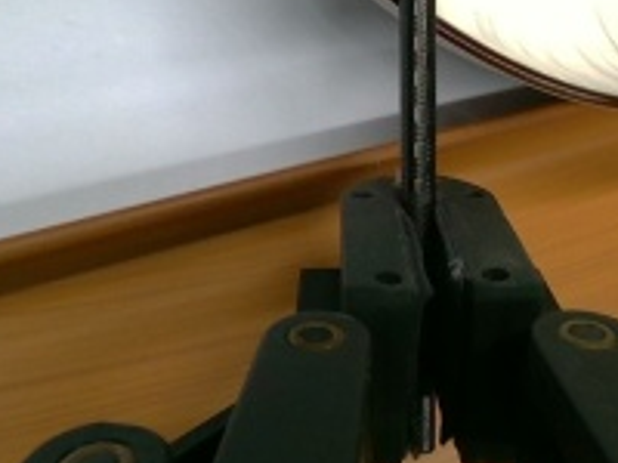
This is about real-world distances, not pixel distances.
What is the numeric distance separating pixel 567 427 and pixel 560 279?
74 millimetres

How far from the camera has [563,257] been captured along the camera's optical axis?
13.2 cm

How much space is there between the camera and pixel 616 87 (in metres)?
0.11

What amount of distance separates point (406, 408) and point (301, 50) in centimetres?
7.1

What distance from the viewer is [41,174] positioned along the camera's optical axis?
0.358ft

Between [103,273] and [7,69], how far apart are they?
35mm

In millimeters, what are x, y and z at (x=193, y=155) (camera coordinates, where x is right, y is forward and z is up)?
(-19, 116, 13)

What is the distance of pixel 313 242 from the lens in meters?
0.12

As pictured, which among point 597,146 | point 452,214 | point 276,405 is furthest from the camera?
point 597,146

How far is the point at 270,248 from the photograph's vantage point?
0.11 m

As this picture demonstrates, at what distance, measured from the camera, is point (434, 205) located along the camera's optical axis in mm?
92

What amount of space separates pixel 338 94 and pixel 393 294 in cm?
5.9

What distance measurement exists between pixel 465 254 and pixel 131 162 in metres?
0.06

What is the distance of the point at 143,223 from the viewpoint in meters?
0.10

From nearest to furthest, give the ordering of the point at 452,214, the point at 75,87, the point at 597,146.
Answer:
the point at 452,214 < the point at 75,87 < the point at 597,146

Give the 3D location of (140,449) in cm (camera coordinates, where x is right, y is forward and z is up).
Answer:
(-1.5, 6.3, -2.0)

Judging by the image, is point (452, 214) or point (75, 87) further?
point (75, 87)

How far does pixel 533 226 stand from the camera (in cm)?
13.0

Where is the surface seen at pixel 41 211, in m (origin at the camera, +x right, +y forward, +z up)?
(-0.041, 0.109, 0.003)

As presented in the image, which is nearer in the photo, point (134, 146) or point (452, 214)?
point (452, 214)

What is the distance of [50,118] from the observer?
0.360 ft

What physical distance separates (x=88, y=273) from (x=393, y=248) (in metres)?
0.05

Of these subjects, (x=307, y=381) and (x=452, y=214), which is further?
(x=452, y=214)
